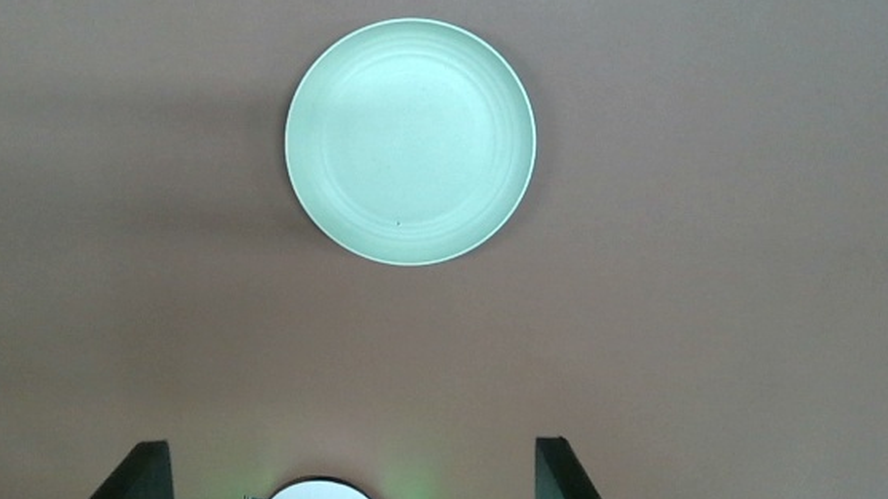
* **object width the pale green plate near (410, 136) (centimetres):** 22.5
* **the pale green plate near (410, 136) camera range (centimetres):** 57.0
